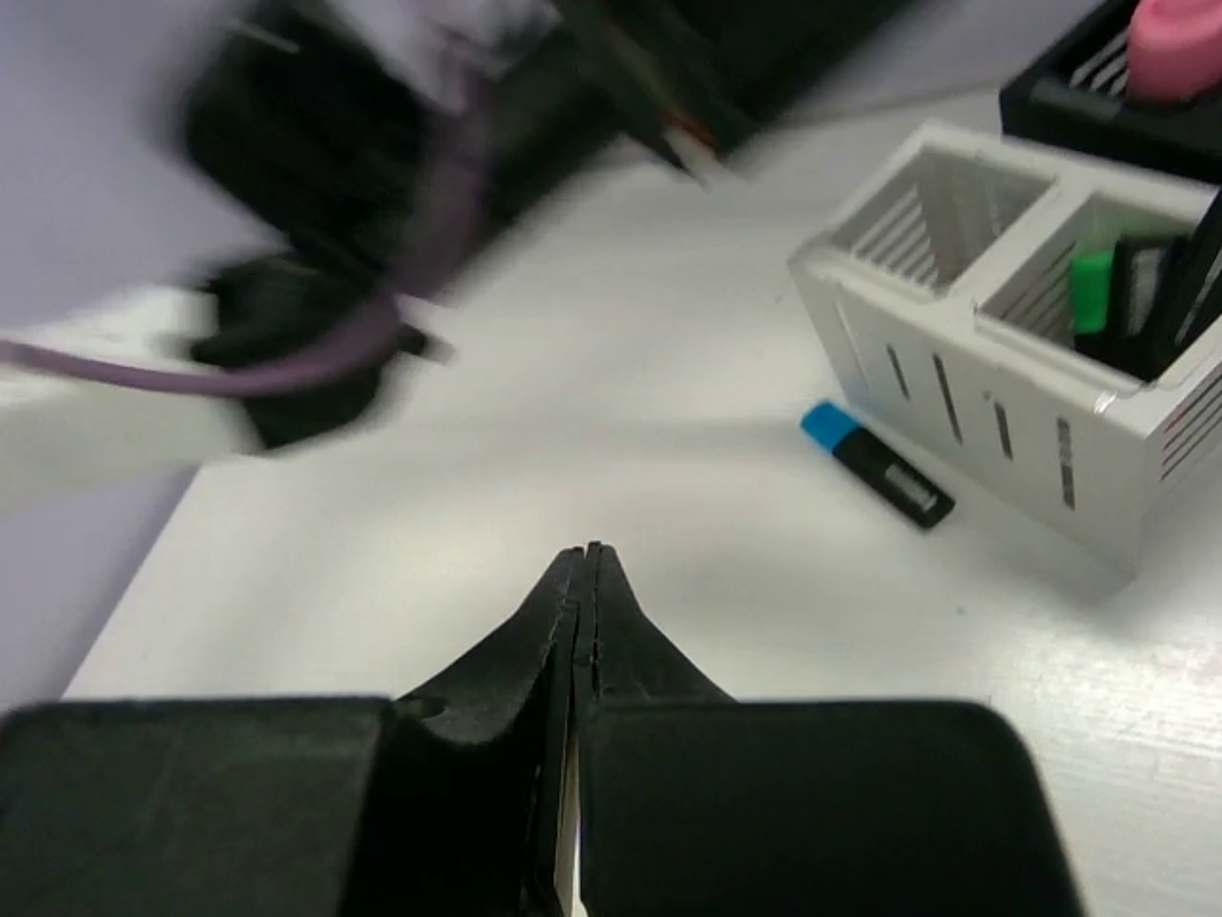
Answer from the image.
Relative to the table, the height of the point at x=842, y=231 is 0.125 m.
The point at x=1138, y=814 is 0.000 m above the table.
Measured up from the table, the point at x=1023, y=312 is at 0.105 m.
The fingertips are 0.277 m off the table.
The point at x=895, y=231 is 0.102 m above the table.
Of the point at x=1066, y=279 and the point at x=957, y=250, the point at x=1066, y=279 is higher.
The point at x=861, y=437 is 0.016 m above the table.
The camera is 0.393 m above the table.
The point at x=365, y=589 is 0.000 m above the table.
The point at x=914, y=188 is 0.116 m above the table.
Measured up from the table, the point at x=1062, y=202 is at 0.131 m.
